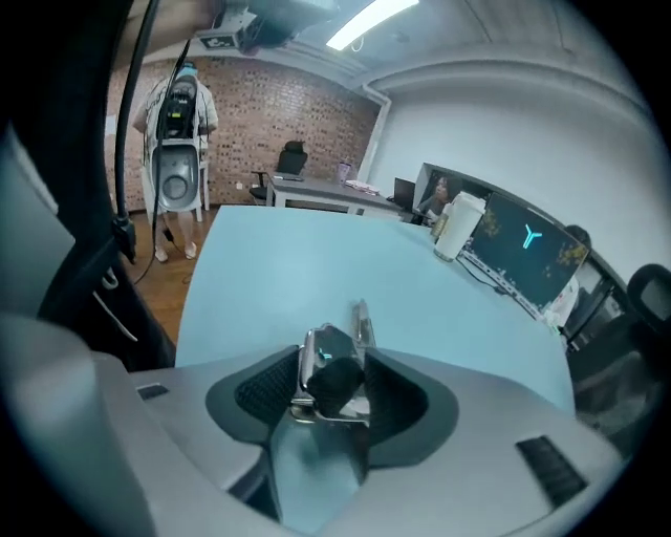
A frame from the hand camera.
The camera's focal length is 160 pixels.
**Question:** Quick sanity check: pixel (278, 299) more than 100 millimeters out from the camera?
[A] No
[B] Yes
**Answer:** B

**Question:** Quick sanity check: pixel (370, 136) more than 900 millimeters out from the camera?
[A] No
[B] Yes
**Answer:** B

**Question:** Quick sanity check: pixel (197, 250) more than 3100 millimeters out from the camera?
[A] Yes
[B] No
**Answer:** B

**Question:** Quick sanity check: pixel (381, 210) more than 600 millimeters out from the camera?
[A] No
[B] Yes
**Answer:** B

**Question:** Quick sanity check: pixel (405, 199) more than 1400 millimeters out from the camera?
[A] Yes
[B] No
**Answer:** B

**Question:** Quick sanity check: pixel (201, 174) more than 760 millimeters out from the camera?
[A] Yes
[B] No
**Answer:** A

